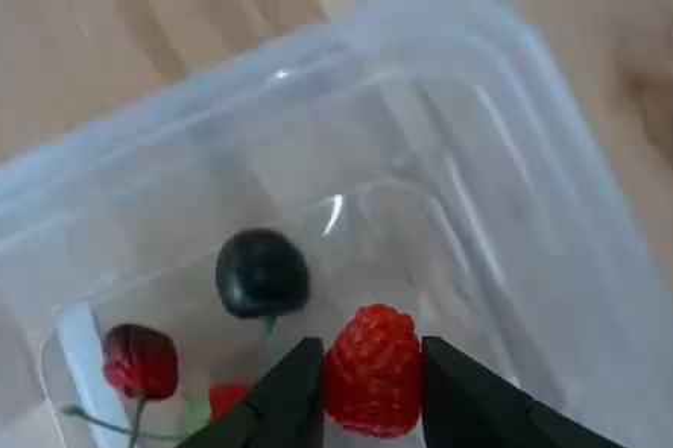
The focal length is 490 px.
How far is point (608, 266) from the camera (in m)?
0.140
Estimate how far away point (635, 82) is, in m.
0.140
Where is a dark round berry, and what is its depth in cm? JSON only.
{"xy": [262, 274], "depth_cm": 13.3}
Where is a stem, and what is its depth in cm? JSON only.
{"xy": [135, 424], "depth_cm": 14.6}
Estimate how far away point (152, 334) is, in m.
0.141
